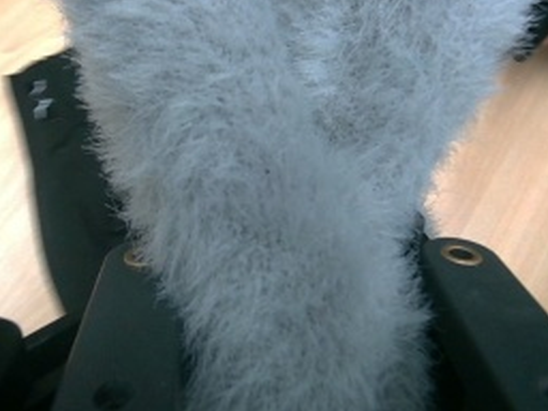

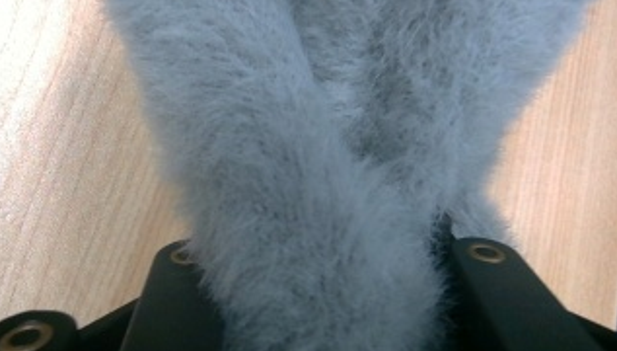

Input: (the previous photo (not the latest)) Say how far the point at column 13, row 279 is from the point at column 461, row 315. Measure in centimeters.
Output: 27.8 cm
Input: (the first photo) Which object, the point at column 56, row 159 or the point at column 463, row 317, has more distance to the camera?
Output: the point at column 56, row 159
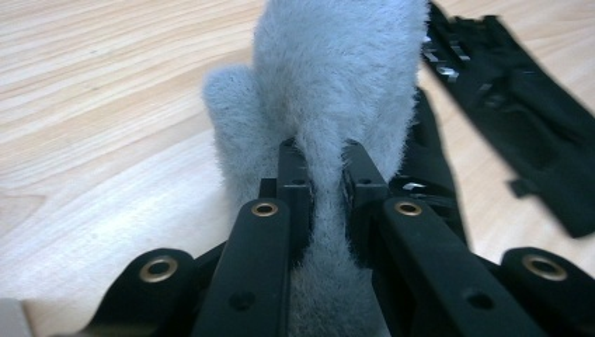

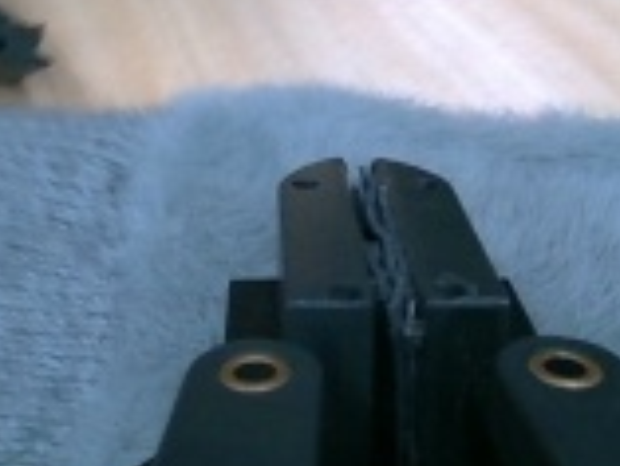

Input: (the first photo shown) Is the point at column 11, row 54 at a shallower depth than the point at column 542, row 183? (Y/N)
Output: Y
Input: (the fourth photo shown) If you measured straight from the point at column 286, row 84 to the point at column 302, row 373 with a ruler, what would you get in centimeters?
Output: 12.4 cm
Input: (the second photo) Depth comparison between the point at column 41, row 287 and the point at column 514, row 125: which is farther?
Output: the point at column 514, row 125
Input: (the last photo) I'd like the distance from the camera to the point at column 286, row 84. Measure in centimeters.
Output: 18.8 cm
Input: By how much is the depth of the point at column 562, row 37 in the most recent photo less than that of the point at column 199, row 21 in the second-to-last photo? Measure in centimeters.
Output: 3.3 cm
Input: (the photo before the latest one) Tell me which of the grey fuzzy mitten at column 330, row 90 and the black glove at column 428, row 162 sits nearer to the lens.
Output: the grey fuzzy mitten
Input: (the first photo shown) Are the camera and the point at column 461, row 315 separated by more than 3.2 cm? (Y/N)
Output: Y
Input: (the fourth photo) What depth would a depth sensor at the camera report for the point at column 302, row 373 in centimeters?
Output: 7.1 cm
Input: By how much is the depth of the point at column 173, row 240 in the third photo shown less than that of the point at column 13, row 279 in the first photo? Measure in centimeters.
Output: 11.0 cm
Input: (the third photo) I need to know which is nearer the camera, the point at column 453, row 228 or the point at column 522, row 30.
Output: the point at column 453, row 228
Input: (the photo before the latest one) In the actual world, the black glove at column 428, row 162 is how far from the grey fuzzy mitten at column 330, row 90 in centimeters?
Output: 11.4 cm
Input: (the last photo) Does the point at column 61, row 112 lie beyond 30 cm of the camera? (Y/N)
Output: N
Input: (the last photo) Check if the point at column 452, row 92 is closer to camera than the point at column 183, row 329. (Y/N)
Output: N
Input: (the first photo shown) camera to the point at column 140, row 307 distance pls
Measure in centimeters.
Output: 6.7 cm
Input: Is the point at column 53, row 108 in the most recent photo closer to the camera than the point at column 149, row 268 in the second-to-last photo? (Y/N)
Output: N
